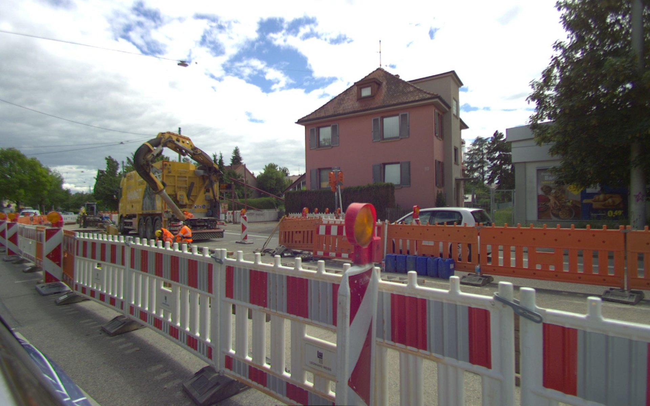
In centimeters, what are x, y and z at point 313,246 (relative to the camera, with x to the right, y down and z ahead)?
(-18, 126, 988)

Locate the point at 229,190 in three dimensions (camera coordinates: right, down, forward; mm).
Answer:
(-7689, -891, 28818)

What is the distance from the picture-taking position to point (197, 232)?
1511cm

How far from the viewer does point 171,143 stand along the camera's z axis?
13.1m

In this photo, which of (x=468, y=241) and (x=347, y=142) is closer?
(x=468, y=241)

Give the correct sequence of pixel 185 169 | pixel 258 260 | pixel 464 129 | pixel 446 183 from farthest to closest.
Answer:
pixel 464 129 → pixel 446 183 → pixel 185 169 → pixel 258 260

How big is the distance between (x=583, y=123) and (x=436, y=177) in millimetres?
9265

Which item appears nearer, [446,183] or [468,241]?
[468,241]

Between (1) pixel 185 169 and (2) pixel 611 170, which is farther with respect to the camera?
(1) pixel 185 169

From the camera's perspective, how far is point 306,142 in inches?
952

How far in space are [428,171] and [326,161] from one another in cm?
704

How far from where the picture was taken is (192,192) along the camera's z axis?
16.0 metres

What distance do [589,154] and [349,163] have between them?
1335 centimetres

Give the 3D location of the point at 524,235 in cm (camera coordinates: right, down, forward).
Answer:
(374, 60, 619)

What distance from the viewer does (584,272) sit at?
219 inches

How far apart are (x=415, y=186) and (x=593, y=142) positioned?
973cm

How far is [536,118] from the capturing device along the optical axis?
42.3 ft

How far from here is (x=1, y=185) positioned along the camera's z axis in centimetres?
4897

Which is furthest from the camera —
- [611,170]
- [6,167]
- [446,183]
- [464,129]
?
[6,167]

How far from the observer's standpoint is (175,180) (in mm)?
15642

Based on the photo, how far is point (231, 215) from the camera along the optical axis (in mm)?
30503

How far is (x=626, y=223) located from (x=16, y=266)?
2268 centimetres

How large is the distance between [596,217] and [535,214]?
2323 millimetres
